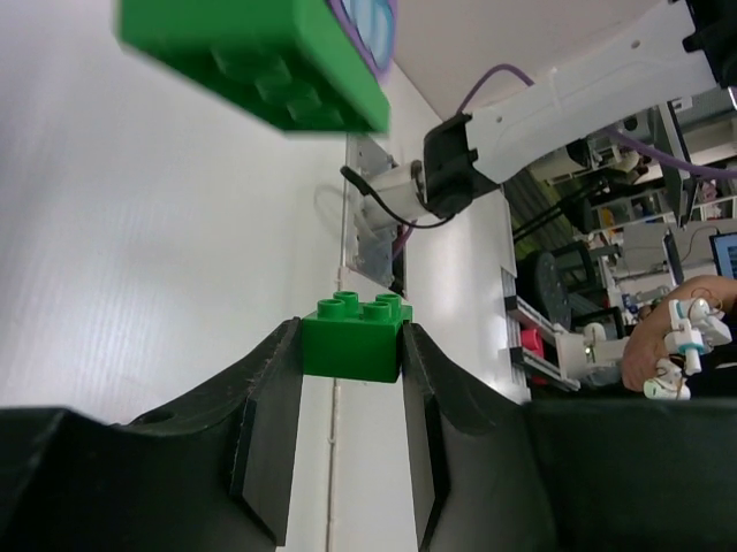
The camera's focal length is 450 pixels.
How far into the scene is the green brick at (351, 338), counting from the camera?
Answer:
5.6 in
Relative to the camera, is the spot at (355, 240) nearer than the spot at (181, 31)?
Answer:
No
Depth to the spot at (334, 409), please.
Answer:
17.1 in
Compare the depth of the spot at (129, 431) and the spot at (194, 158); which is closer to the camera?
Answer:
The spot at (129, 431)
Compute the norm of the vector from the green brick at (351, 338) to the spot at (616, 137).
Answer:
14.5 in
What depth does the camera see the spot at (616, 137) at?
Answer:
15.6 in
